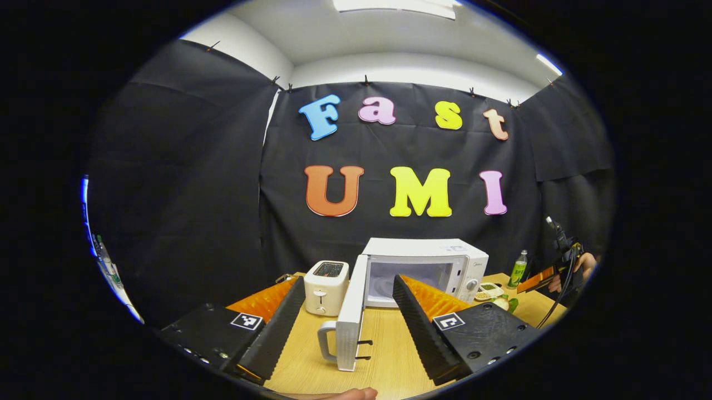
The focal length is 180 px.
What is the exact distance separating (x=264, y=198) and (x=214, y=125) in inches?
20.74

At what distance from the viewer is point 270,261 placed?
0.861 m

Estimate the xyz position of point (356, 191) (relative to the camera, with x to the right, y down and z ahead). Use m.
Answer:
(0.007, -0.068, 0.892)

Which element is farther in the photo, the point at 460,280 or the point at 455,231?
the point at 455,231

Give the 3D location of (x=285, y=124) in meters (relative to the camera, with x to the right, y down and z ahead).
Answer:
(-0.419, -0.540, 0.923)

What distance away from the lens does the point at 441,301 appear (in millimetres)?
89

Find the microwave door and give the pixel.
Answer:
(351, 319)

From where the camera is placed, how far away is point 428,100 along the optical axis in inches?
34.58

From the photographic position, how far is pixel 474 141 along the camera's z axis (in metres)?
0.812

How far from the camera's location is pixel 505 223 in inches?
29.43

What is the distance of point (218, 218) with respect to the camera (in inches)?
24.91

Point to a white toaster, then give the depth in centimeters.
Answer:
[327,279], 45.2 centimeters

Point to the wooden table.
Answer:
(389, 355)

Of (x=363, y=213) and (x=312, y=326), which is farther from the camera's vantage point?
(x=363, y=213)

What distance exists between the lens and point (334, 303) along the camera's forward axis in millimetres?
434

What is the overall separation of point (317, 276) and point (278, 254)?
0.520m

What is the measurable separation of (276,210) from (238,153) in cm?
39.3

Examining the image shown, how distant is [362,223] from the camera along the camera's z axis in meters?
0.873

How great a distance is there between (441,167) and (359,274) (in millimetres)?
791

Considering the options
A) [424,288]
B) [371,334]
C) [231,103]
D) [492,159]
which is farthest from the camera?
[492,159]
